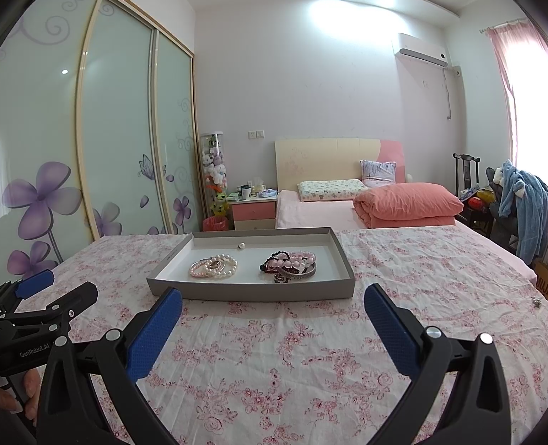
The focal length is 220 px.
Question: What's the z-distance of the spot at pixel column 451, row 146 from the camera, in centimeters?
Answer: I'd estimate 209.3 cm.

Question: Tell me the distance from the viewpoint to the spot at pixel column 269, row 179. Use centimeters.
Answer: The spot at pixel column 269, row 179 sits about 239.6 cm away.

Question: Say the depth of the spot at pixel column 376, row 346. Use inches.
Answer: 7.9 in or so.

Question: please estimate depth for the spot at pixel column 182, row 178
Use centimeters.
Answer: Depth: 197.4 cm.

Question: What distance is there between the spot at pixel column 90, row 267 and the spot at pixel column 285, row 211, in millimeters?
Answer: Somewhere around 1459 mm.

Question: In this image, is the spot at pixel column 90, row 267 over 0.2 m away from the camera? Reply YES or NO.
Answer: YES

